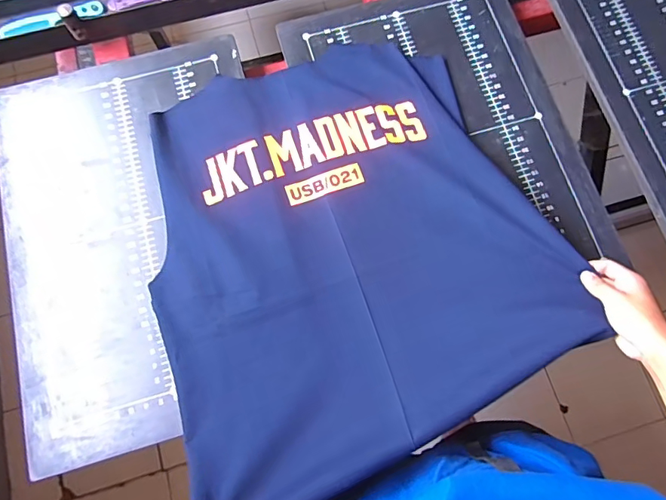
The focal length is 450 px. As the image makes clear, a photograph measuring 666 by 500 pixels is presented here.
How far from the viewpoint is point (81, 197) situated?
0.717 m

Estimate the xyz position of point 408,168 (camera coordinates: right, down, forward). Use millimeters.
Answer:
(120, -127, 691)

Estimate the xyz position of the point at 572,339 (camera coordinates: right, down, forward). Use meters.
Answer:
(0.299, 0.111, 0.537)

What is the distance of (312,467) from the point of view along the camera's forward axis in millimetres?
583

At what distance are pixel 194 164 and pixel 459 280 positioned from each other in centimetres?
43.9

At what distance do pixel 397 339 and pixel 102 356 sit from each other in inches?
16.23

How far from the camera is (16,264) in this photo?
701 millimetres

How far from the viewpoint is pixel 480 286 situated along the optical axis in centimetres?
61.5

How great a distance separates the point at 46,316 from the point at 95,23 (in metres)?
0.484

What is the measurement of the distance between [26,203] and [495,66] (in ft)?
2.573

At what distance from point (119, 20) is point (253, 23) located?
51.45 inches

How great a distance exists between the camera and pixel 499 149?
0.699m

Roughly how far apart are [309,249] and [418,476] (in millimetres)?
342

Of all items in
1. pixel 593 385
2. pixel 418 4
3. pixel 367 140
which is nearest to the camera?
pixel 367 140

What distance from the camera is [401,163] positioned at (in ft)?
2.281

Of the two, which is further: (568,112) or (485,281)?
(568,112)

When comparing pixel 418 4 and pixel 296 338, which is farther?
pixel 418 4

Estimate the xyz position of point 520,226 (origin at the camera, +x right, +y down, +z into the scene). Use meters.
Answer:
(0.263, -0.033, 0.610)

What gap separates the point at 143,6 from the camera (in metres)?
0.778

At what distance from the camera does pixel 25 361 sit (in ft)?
2.136

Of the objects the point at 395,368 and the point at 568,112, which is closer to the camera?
the point at 395,368

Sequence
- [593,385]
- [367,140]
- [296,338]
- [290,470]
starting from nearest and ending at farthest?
[290,470] < [296,338] < [367,140] < [593,385]

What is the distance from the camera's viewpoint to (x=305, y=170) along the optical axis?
0.706m
